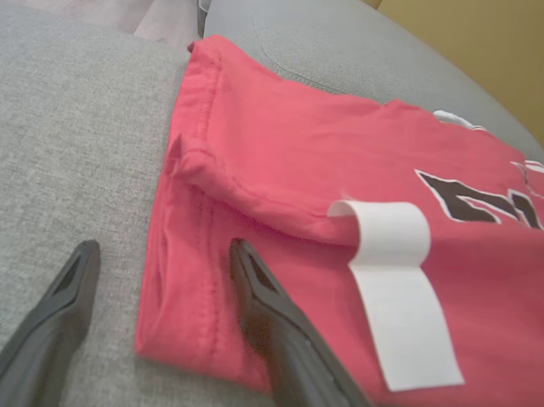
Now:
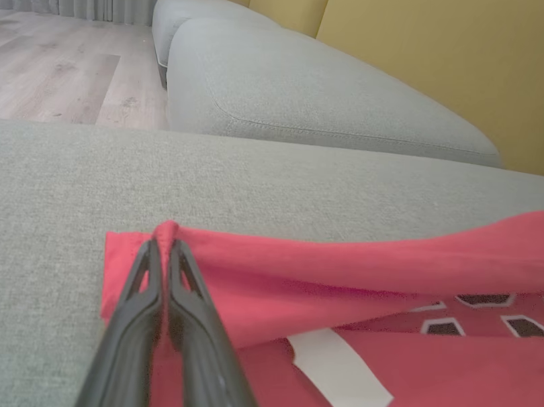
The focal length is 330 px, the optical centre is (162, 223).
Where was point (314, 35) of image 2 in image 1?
[376, 6]
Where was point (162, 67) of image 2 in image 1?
[202, 11]
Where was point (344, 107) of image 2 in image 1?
[404, 83]
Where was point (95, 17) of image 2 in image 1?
out of view
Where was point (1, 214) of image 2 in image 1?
out of view
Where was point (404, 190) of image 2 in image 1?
hidden
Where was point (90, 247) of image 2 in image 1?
[83, 154]
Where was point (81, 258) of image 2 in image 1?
[68, 166]
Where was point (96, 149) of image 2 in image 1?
[116, 49]
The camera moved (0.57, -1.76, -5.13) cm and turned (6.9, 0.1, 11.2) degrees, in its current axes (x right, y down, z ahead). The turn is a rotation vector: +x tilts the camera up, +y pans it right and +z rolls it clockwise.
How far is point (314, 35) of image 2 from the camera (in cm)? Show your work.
Match in image 1: (376, 6)
Lens distortion: too large to triangulate
Depth by eye ≈ 140.1 cm
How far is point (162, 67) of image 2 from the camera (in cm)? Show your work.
Match in image 1: (202, 11)
Lens distortion: small
With the camera's turn undone = (202, 11) rotated by (-6.9, -0.1, -11.2) degrees = (163, 60)
Shift in y = 60 - 67 = -7 px, too small to triangulate
Depth by eye ≈ 165.4 cm
